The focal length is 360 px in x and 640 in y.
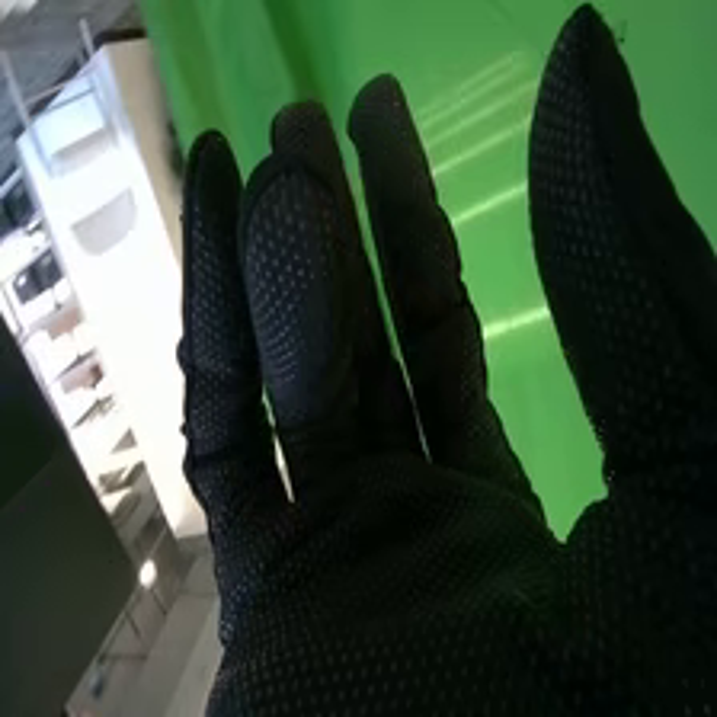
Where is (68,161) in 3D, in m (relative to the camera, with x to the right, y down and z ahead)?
(-2.091, -0.777, 2.553)

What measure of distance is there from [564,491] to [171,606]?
160.58 inches

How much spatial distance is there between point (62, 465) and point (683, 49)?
1119 mm

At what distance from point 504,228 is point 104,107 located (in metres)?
3.238

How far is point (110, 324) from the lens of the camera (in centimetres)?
337.2

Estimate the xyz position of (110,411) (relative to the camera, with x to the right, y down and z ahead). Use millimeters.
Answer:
(-3595, 450, 5123)

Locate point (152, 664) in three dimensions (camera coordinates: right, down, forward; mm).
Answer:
(-2030, 1680, 3463)

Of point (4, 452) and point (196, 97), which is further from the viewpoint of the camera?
point (196, 97)

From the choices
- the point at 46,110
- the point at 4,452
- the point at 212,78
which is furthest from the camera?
the point at 46,110

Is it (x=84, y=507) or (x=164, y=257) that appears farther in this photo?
(x=164, y=257)

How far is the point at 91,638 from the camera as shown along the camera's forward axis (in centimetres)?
64.3

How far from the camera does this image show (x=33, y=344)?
15.228 ft

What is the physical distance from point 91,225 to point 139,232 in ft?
1.292

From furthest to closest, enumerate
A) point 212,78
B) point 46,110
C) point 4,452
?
point 46,110, point 212,78, point 4,452

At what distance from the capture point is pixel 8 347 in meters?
0.602

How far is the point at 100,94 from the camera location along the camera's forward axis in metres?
2.773

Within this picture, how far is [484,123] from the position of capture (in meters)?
0.694

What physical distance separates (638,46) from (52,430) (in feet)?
3.499

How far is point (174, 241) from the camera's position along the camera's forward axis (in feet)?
10.055

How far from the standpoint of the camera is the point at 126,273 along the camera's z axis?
319.0 centimetres

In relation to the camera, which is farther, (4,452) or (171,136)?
(171,136)

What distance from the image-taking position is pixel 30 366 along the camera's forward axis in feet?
2.049

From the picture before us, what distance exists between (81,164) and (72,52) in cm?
52.3
